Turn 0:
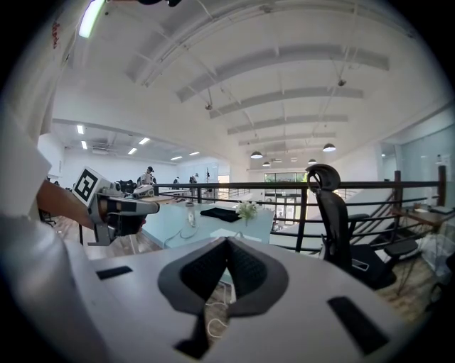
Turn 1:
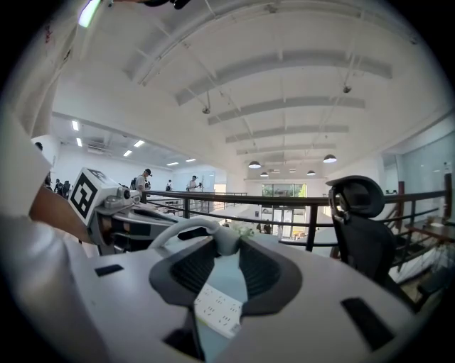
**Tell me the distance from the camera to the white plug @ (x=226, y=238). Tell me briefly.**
Depth: 0.10 metres.

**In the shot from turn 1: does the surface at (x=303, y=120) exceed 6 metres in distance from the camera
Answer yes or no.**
No.

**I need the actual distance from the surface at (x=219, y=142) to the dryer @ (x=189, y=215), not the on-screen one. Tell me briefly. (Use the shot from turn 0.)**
approx 4.58 metres

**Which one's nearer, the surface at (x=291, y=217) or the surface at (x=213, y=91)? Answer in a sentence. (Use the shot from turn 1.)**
Pretty sure it's the surface at (x=213, y=91).

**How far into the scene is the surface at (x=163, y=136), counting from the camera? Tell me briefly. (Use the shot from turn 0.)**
Around 2.47 metres.

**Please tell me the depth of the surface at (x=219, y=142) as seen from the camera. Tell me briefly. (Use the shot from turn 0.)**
4.78 metres from the camera.

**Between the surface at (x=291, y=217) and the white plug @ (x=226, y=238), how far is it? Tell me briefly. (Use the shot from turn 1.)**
Straight line: 8.20 metres.

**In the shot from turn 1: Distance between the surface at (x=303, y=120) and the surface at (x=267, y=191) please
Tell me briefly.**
About 4.39 metres apart.

